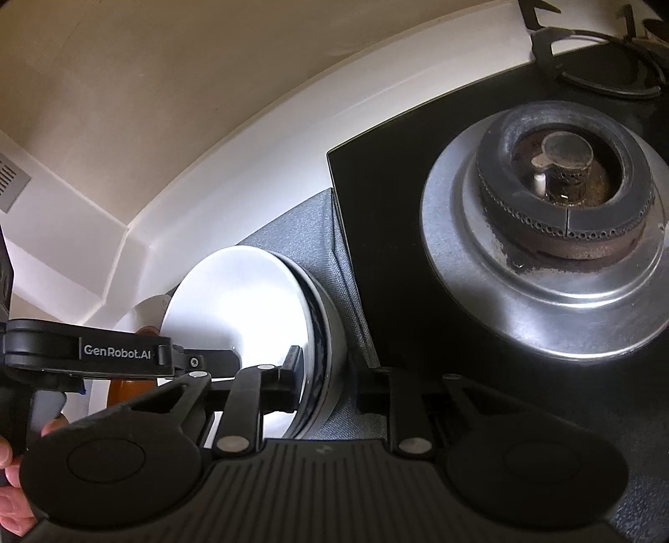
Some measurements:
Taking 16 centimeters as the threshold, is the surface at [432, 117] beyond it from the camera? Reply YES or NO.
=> YES
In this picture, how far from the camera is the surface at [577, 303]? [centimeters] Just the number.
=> 12.0
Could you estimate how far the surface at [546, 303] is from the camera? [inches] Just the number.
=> 5.2
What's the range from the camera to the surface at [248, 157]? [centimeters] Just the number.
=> 37.9
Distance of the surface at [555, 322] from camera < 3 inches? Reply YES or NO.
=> NO
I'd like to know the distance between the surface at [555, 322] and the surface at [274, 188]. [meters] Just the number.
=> 0.296
